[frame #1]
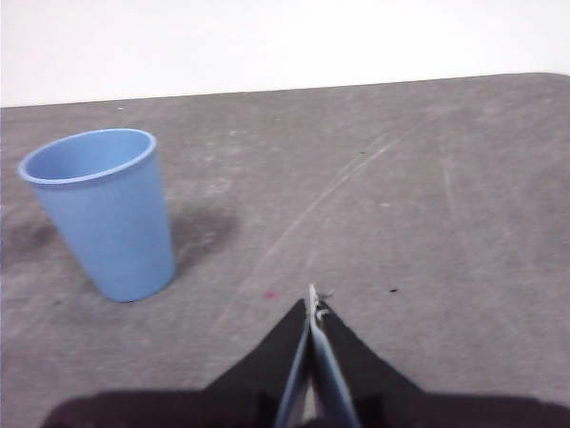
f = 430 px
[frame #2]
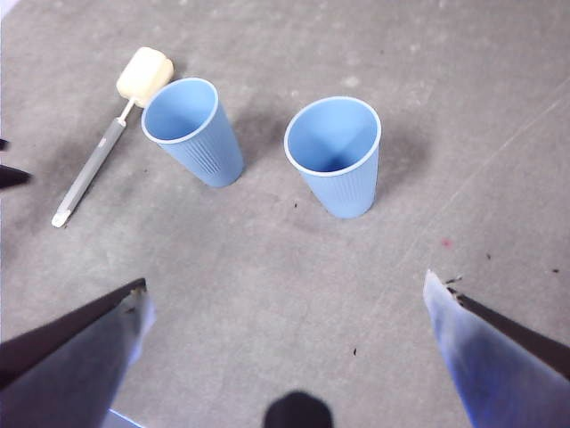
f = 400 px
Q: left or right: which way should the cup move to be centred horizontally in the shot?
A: right
